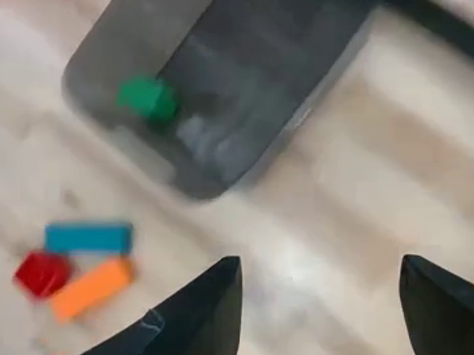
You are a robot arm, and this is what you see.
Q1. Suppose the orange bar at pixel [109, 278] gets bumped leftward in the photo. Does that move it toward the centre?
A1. No

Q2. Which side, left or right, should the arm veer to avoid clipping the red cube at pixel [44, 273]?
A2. Right

